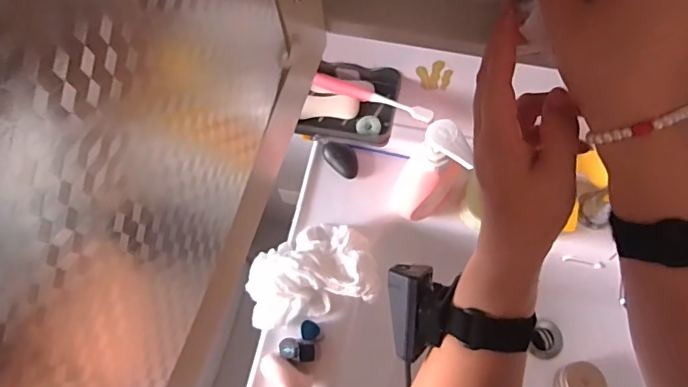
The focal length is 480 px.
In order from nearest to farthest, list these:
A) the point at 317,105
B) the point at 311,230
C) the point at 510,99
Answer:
the point at 510,99, the point at 317,105, the point at 311,230

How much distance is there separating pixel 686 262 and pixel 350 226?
43.0 cm

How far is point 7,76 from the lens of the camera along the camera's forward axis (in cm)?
54.9

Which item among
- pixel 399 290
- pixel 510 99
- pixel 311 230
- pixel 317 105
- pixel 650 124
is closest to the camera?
pixel 650 124

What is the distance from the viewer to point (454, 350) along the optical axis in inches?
13.53

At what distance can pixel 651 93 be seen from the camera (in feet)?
0.824

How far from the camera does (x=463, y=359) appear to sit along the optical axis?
1.117 feet

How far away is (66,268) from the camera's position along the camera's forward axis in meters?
0.393

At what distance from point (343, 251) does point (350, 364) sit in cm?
15.1

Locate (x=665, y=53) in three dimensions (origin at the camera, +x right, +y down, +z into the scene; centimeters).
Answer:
(16.6, -7.2, 24.6)

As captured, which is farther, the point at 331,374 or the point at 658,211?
the point at 331,374

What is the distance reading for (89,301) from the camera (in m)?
0.404

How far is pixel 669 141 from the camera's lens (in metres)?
0.253

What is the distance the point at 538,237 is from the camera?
1.025 ft

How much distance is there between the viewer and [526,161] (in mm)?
298

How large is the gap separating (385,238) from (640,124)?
1.407 ft

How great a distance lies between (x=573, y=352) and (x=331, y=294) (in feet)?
1.296

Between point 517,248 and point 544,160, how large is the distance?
5.9 cm

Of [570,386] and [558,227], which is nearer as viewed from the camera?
[558,227]

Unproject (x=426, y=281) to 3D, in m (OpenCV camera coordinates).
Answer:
(0.063, 0.067, 0.363)

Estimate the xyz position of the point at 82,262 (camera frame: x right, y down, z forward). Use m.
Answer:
(-0.208, 0.055, 0.379)

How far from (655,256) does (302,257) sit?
41.8 centimetres

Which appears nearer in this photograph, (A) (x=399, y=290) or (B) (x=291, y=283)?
(A) (x=399, y=290)
